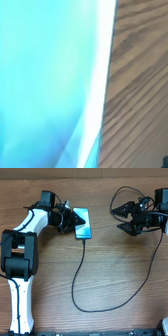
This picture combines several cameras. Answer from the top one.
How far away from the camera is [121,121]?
17.1cm

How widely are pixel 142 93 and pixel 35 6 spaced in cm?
12.1

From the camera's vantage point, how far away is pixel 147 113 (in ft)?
0.66

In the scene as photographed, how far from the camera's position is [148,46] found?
169 mm

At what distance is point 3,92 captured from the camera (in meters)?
0.07

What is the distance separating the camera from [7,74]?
6.7cm

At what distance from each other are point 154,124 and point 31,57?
156 mm

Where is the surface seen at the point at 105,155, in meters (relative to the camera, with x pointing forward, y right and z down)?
(0.168, 0.010, 0.032)

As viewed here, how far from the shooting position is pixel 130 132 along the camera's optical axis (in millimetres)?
187

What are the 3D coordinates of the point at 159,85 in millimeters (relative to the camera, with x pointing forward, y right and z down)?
(201, 41, 1)

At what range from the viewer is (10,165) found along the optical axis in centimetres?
7.8

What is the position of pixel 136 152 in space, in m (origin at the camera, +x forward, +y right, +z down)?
(0.205, 0.028, 0.037)

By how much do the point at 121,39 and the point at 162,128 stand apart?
111 mm

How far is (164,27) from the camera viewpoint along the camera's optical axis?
17.9 centimetres

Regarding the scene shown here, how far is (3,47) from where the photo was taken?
0.212ft
